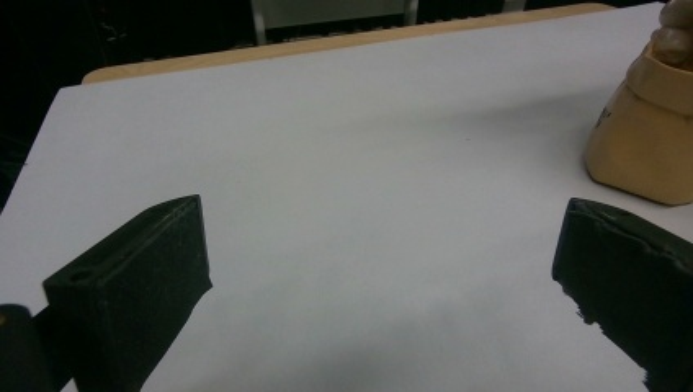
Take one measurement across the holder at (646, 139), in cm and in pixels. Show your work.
True size ≈ 8.0 cm
Edge pixels: (639, 57), (639, 195)
Size in pixels = 195 − 57 = 138 px
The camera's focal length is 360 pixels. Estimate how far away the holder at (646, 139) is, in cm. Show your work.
Distance from the camera = focal length × true size / size in pixels = 360 × 8.0 / 138 = 20.9 cm
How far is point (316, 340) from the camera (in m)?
0.155
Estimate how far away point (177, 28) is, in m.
1.583
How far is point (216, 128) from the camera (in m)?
0.283
